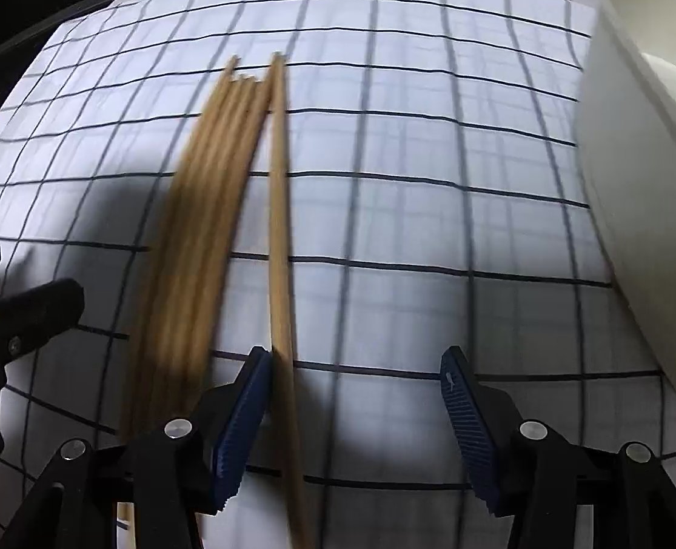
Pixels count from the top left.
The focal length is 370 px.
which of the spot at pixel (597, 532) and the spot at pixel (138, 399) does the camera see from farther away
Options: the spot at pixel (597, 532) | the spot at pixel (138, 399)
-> the spot at pixel (138, 399)
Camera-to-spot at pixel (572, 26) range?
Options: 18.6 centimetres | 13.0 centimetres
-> 18.6 centimetres
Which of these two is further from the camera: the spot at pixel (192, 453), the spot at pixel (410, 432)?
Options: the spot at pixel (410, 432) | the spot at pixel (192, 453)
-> the spot at pixel (410, 432)
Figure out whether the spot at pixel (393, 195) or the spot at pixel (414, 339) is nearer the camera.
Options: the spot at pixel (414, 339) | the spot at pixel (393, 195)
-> the spot at pixel (414, 339)
